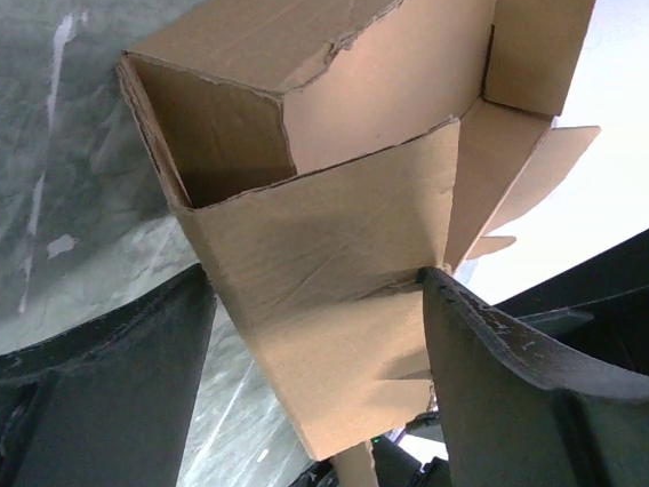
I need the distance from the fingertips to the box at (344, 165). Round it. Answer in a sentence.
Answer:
It measures 2 inches.
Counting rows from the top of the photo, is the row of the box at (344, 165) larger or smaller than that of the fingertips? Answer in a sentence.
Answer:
The row number is smaller for the box at (344, 165).
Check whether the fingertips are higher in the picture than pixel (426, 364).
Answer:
Yes.
